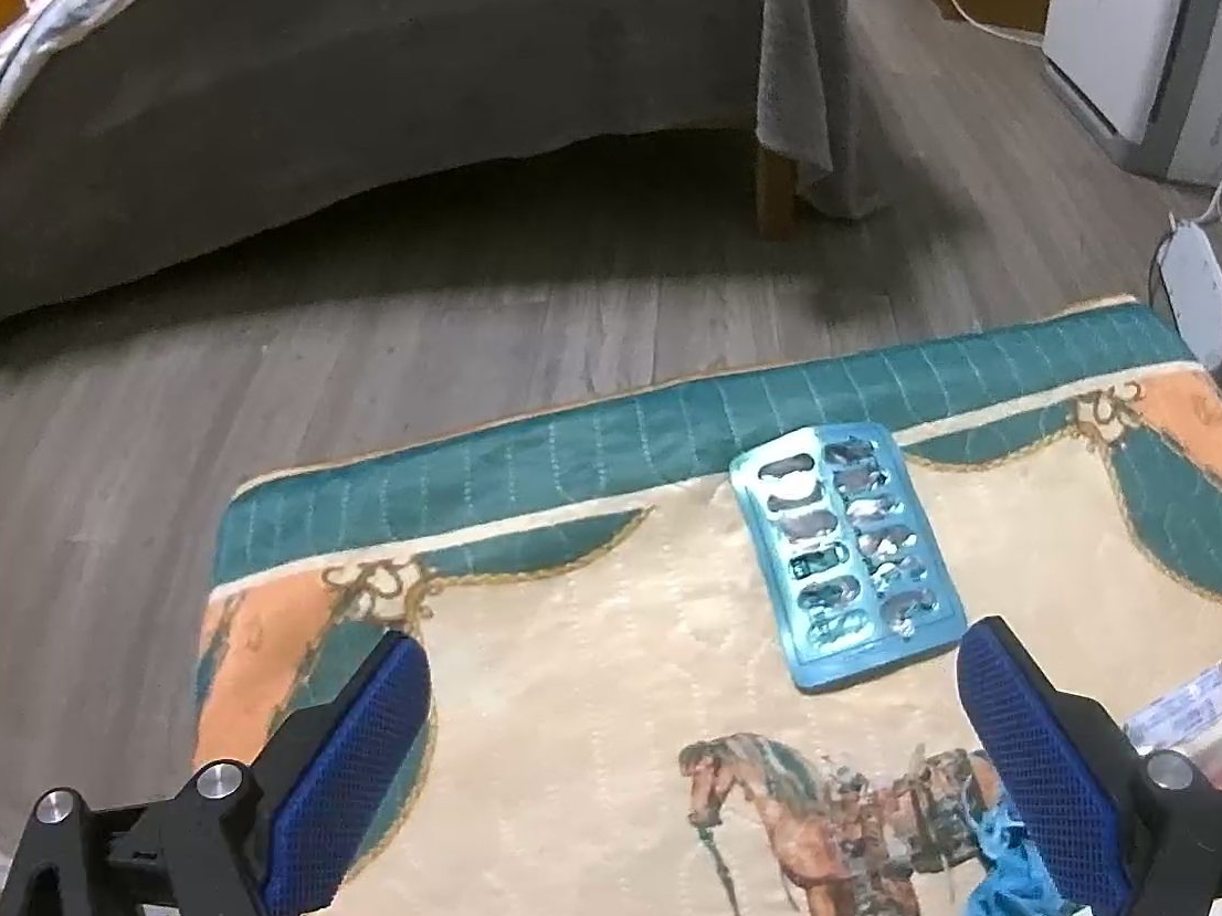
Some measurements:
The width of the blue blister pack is sixty-six millimetres.
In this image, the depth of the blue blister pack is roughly two hundred forty-three millimetres.
